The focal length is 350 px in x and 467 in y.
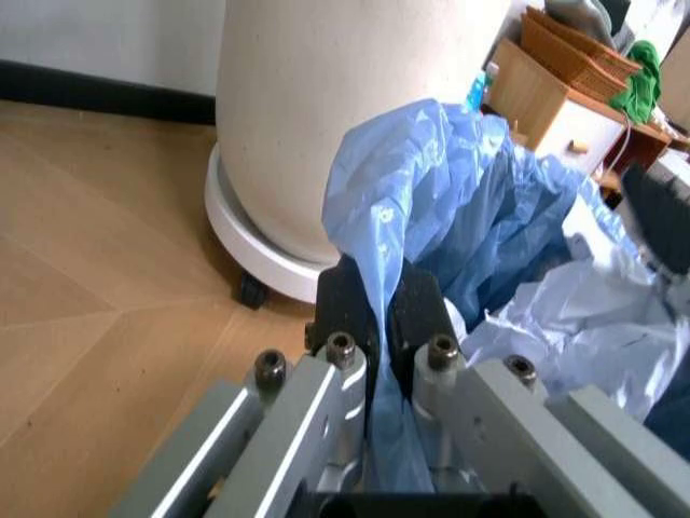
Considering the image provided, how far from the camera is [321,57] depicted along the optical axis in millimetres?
420

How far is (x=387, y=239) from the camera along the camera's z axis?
11.2 cm

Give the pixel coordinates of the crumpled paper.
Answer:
(582, 324)

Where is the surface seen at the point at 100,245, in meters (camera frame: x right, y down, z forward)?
(-0.407, -0.019, 0.587)

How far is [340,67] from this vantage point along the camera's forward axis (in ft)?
1.381

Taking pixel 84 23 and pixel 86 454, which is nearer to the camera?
pixel 86 454

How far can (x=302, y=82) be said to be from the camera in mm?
439

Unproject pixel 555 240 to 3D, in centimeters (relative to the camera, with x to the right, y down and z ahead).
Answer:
(12.0, -0.9, 19.7)

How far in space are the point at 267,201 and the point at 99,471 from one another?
1.091 feet

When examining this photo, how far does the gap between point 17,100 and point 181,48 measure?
322mm

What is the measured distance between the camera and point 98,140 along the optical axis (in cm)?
72.3

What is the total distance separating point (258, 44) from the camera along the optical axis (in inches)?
17.77

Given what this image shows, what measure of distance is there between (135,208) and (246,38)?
36.0cm

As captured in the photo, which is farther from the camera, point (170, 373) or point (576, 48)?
point (576, 48)

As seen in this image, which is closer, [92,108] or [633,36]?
[92,108]

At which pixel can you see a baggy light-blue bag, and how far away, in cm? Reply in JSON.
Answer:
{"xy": [454, 183], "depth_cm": 17.1}

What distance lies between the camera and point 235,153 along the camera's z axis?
0.536 metres

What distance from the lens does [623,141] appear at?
1.364 meters
